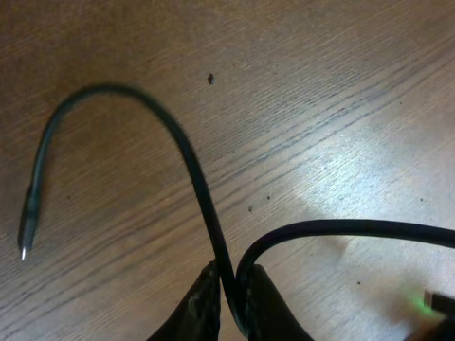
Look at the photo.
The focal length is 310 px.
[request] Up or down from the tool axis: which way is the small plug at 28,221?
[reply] Down.
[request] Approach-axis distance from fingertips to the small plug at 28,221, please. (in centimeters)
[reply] 6.9 cm.
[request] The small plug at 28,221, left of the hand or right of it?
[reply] Left.
